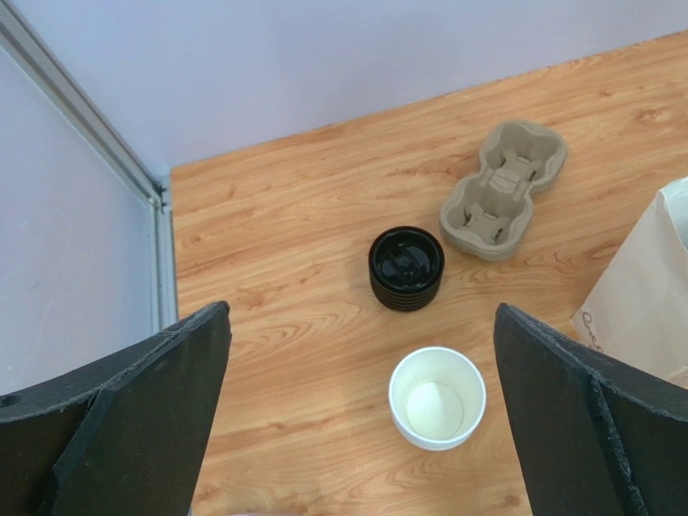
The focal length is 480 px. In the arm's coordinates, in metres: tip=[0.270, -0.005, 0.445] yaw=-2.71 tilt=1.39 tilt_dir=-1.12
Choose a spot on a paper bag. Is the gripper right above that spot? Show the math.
Paper bag: pixel (659, 285)
Going straight down, the gripper lands at: (412, 465)
Error right in the image ≈ 0.213 m
Error up in the image ≈ 0.112 m
Image right, in the arm's axes = (cos(yaw), sin(yaw)) = (cos(-2.71), sin(-2.71)) = (-0.908, -0.418)
Image up, in the arm's axes = (-sin(yaw), cos(yaw)) = (0.418, -0.908)
Move = error right × image right + error up × image up = 0.213 × (-0.908, -0.418) + 0.112 × (0.418, -0.908) = (-0.147, -0.191) m
New position = tip + move = (0.270, -0.005) + (-0.147, -0.191) = (0.123, -0.196) m
Length of the move = √((-0.147)² + (-0.191)²) = 0.241 m
Lined up (within 0.02 m)? 0.241 ≥ 0.02, so no
